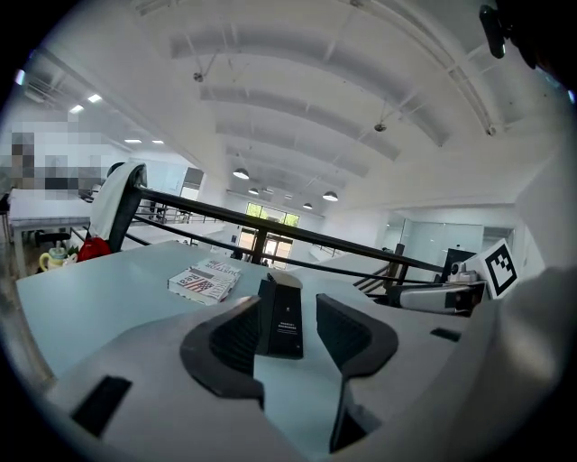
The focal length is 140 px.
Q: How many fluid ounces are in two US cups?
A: There are 16 US fluid ounces in two US cups.
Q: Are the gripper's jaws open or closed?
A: Open
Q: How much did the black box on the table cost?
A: I can't tell the black box's price from the photo.
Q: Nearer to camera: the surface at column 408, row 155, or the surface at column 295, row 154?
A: The surface at column 408, row 155.
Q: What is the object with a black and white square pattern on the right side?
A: A fiducial marker tag
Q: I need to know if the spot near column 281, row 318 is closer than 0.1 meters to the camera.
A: Nope.
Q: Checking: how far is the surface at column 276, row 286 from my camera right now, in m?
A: 0.37 meters.
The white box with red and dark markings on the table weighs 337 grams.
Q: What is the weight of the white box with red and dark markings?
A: It weighs 337 grams.
